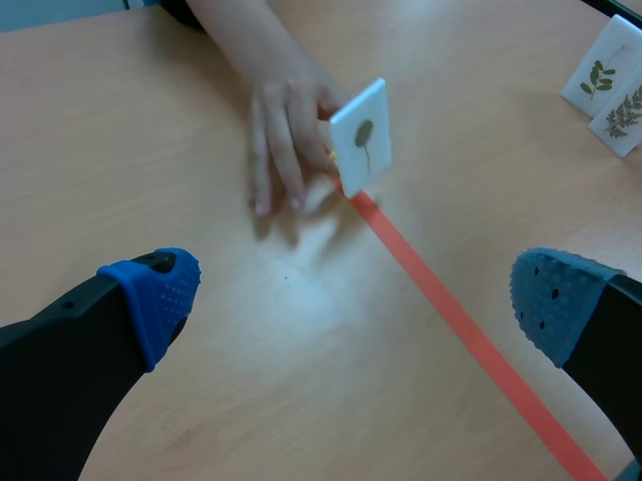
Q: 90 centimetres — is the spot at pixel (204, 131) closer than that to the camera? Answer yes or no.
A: Yes.
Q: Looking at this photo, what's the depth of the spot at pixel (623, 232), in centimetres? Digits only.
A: 37
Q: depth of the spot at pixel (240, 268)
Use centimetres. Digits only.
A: 31
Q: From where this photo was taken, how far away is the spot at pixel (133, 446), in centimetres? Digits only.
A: 24
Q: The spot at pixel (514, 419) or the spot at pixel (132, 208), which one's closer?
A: spot at pixel (514, 419)
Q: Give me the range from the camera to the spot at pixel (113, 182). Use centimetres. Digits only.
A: 34
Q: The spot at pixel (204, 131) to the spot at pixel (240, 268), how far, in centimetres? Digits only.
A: 16
